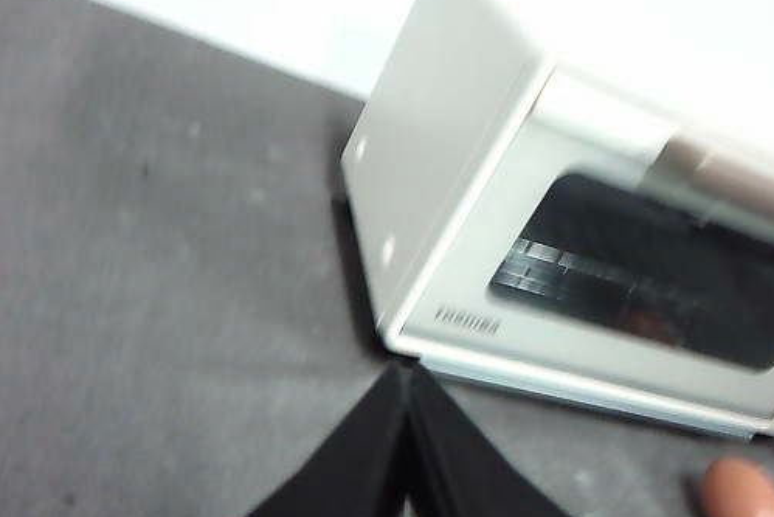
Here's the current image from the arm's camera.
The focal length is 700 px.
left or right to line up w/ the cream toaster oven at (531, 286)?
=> Hmm, right.
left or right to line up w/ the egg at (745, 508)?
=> Hmm, right.
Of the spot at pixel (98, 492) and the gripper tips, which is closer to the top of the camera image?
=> The gripper tips are nearer the top of the camera image than the spot at pixel (98, 492).
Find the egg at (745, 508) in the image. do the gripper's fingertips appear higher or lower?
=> The gripper's fingertips are higher in the image.
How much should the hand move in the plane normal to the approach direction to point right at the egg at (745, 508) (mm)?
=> Aligning the claw with the egg at (745, 508) in the tool frame takes 196 mm right and 236 mm down.
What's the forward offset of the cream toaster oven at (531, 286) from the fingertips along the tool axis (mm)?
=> Around 247 mm forward.
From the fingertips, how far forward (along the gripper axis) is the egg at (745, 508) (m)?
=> About 0.223 m, forward only.
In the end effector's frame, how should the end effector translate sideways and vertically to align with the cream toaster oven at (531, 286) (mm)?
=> Move the gripper 68 mm right and 104 mm down.
